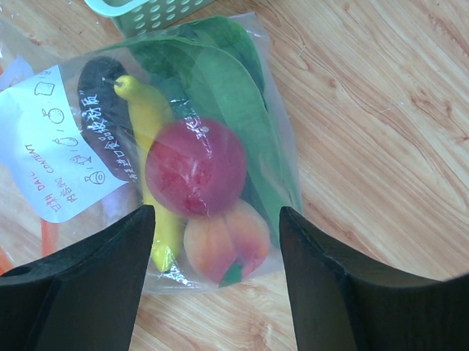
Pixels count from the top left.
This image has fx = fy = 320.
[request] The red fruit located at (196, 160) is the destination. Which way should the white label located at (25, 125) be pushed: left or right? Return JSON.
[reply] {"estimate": "right"}
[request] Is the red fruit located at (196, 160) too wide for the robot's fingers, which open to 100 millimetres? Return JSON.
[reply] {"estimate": false}
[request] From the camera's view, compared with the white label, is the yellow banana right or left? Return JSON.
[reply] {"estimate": "right"}
